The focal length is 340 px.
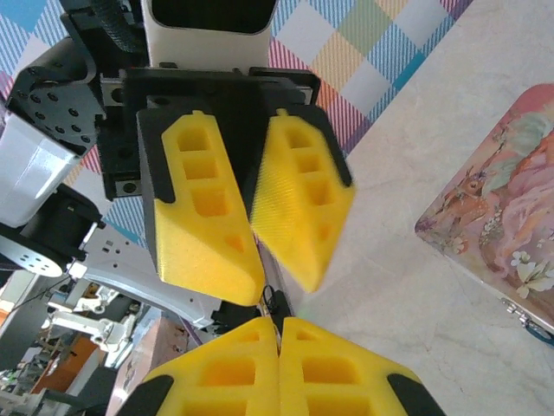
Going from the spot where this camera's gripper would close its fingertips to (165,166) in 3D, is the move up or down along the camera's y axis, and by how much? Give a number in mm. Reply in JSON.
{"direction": "up", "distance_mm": 48}

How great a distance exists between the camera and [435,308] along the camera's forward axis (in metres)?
0.38

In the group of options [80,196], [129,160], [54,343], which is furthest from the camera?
[54,343]

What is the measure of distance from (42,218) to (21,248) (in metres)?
0.04

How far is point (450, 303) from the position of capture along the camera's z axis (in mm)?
366

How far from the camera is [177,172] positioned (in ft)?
0.33

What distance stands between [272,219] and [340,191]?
0.03 meters

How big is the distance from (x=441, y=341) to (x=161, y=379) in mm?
365

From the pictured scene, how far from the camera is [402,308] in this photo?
0.41m

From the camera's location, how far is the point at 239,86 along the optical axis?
137 mm

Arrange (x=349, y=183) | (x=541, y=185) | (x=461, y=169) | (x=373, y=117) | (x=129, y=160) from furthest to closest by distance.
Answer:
(x=373, y=117), (x=461, y=169), (x=541, y=185), (x=129, y=160), (x=349, y=183)

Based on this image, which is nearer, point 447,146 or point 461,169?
point 461,169

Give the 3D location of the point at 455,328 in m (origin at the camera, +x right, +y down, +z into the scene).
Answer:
(0.188, 0.123, 0.346)

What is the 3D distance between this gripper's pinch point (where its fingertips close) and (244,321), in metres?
0.44

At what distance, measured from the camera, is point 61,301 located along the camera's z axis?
3.004 ft

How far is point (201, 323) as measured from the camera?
1.572ft

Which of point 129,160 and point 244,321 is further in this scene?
point 244,321

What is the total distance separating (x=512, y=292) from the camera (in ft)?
0.79

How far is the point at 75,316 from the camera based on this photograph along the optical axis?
1.24 metres

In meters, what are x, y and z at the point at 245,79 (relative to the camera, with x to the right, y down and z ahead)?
(-0.011, -0.053, 0.138)

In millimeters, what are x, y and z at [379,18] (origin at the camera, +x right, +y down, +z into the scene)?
(217, -388, 687)

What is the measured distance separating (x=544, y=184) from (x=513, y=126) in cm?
7.6

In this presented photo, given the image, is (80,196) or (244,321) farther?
(244,321)

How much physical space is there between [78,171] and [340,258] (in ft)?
1.66

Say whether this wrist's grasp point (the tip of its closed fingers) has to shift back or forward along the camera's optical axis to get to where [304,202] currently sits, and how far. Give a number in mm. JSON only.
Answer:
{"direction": "forward", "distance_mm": 21}

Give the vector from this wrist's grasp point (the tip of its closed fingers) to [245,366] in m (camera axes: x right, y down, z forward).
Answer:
(-0.007, -0.002, -0.021)

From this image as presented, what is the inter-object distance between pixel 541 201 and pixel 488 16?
0.47 metres
